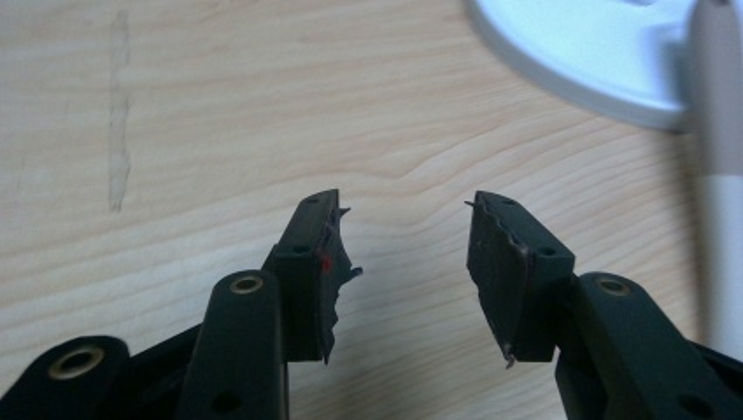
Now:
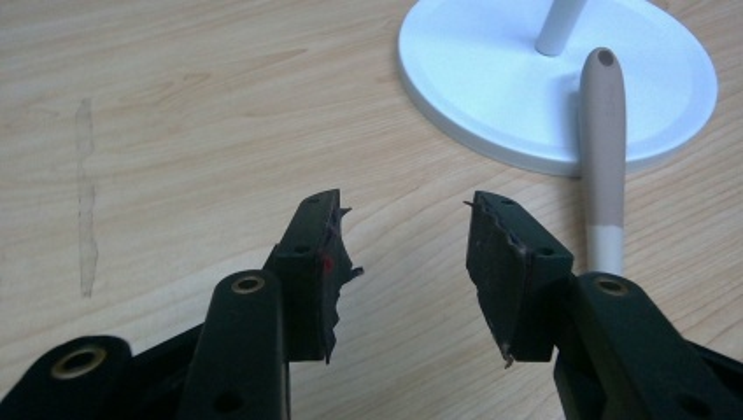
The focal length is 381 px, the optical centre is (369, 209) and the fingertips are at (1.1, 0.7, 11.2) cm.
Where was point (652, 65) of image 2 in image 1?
out of view
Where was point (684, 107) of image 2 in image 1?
out of view
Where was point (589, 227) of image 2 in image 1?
[705, 178]
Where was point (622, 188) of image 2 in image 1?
out of view
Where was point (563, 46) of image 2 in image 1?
out of view
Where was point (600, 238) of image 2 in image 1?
[720, 189]
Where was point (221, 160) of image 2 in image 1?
[272, 82]
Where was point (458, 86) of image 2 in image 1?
[540, 27]
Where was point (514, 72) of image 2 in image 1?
[603, 21]
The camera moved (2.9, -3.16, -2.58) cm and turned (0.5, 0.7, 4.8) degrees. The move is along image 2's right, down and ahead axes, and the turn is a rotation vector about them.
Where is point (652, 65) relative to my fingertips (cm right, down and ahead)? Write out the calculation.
Same point in image 1: out of view, so can't triangulate
Depth by eye: about 25.2 cm
Right of the camera: about 19.0 cm
Down from the camera: about -9.7 cm
Offset = (right, down, depth) - fingertips = (19.0, -9.7, 25.2) - (1.1, 0.7, 11.2) = (17.9, -10.4, 14.0) cm
Between the fingers? no
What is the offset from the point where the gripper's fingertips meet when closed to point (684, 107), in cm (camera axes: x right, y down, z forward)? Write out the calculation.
Same point in image 1: out of view, so can't triangulate
Depth by eye: about 23.0 cm
Right of the camera: about 19.2 cm
Down from the camera: about -6.2 cm
Offset = (right, down, depth) - fingertips = (19.2, -6.2, 23.0) - (1.1, 0.7, 11.2) = (18.1, -6.9, 11.8) cm
Between the fingers? no
